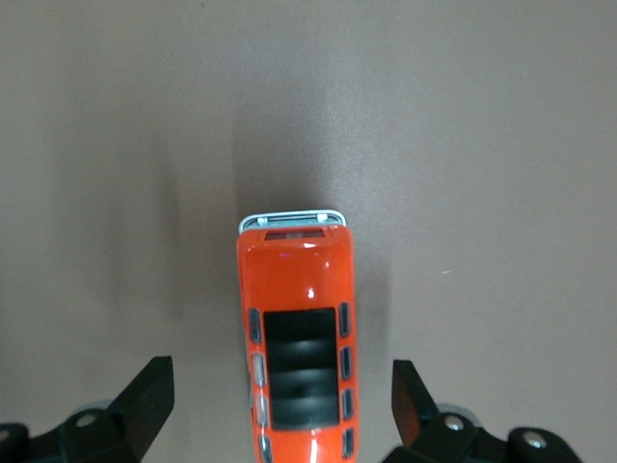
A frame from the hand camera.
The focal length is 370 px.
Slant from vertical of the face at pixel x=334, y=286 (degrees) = 71
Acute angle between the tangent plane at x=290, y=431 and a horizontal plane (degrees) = 7
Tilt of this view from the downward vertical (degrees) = 9
